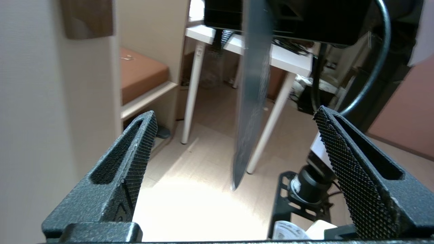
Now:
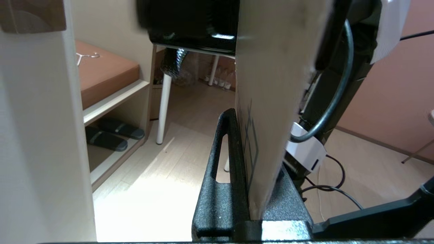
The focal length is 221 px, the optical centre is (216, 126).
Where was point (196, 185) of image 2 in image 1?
[219, 186]
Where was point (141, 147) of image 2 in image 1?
[167, 146]
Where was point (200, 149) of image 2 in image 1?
[223, 151]
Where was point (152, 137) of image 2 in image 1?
[177, 137]
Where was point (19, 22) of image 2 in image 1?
[78, 30]
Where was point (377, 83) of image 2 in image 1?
[414, 88]
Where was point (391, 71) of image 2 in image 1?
[432, 75]
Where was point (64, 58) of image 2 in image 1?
[109, 61]
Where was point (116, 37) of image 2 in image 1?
[148, 41]
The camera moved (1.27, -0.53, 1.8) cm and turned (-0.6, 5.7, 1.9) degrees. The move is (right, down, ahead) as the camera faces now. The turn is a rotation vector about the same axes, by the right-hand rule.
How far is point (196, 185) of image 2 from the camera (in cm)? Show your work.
Same point in image 1: (219, 186)
Lens distortion: small
Without the rotation = (219, 186) rotated by (0.6, -5.7, -1.9) degrees = (199, 184)
Disparity in x = 199 − 196 = 3 px, too small to triangulate
Depth ≈ 125.8 cm
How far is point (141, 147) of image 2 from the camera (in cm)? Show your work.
Same point in image 1: (167, 146)
Lens distortion: small
Without the rotation = (167, 146) rotated by (0.6, -5.7, -1.9) degrees = (144, 146)
Disparity in x = 144 − 141 = 3 px, too small to triangulate
Depth ≈ 136.7 cm
